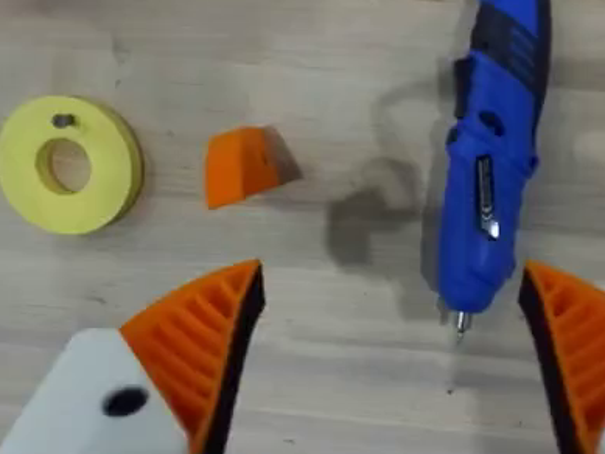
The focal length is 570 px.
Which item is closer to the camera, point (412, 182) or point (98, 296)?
point (412, 182)

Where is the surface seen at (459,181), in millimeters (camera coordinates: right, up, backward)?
(92, 27, -326)

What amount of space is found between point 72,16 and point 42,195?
11.6cm

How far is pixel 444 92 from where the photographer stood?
35.5 centimetres

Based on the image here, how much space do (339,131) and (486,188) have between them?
105mm

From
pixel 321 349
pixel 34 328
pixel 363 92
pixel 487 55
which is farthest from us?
pixel 34 328

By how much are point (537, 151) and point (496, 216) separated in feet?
0.214

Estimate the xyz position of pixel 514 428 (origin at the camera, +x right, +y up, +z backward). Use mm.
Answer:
(149, -143, -385)

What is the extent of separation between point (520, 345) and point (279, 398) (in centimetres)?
17.4

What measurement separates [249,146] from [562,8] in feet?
0.683

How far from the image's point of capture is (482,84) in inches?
12.47

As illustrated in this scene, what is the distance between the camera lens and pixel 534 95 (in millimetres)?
314

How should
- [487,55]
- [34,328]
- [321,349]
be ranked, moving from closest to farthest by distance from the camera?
[487,55] → [321,349] → [34,328]

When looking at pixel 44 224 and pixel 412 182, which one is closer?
pixel 412 182

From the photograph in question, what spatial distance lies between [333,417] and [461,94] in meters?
0.240

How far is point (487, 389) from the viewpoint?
383mm

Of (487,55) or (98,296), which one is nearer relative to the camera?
(487,55)

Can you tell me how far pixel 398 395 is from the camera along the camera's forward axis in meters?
0.395

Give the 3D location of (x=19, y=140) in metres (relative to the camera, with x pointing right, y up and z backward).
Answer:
(-0.179, 0.055, -0.392)

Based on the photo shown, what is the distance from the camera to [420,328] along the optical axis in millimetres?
384

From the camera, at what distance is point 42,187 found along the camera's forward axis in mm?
395

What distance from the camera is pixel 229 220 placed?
39.4cm

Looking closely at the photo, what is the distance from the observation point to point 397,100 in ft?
1.184
